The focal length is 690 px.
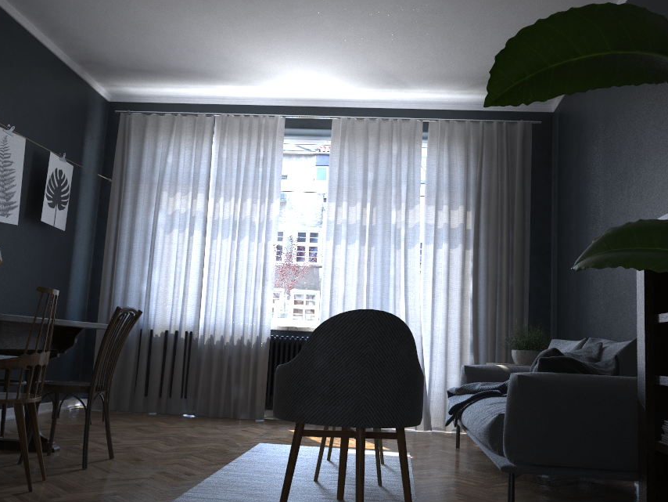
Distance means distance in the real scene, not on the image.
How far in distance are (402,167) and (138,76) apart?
8.33 ft

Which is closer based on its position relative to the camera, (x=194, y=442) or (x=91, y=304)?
(x=194, y=442)

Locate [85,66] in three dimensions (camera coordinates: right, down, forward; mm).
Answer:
(-2189, -1628, 6132)

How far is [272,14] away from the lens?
196 inches

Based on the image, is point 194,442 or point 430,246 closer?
point 194,442

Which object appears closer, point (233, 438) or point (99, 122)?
point (233, 438)

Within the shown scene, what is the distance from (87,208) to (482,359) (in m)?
3.86

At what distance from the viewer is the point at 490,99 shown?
100cm

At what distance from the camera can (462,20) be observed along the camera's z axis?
4905 millimetres

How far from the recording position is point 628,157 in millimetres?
4249

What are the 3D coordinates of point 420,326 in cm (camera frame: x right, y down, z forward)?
(76, 66, 609)

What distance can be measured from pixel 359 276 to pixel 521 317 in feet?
4.77

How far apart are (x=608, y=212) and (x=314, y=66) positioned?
2692 millimetres

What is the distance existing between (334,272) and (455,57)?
2095 millimetres

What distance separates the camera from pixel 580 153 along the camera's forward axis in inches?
213

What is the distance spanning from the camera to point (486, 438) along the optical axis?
3174 mm

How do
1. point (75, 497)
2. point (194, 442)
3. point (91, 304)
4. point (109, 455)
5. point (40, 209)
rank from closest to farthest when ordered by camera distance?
1. point (75, 497)
2. point (109, 455)
3. point (194, 442)
4. point (40, 209)
5. point (91, 304)

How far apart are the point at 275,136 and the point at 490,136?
1966 mm

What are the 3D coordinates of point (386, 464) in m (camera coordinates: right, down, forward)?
(0.31, 1.24, 4.02)

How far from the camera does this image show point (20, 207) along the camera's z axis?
5.37 metres

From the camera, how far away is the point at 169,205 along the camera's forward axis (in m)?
6.45

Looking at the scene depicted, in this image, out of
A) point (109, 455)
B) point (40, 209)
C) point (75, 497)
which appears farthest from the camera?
point (40, 209)

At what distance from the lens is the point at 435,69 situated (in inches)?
227
